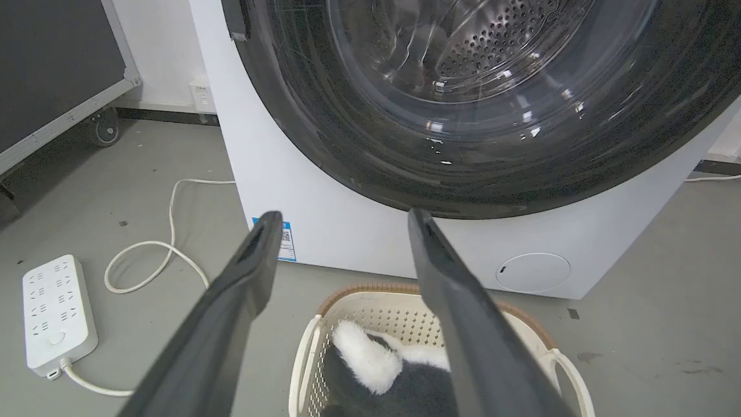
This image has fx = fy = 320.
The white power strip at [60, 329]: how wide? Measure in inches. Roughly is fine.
It's about 4in across.
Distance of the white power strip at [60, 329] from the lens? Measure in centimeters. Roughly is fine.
It's about 50cm away.
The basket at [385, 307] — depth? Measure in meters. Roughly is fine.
Roughly 0.44m from the viewpoint.
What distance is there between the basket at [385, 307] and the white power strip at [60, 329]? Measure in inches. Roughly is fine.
It comes to 21in.
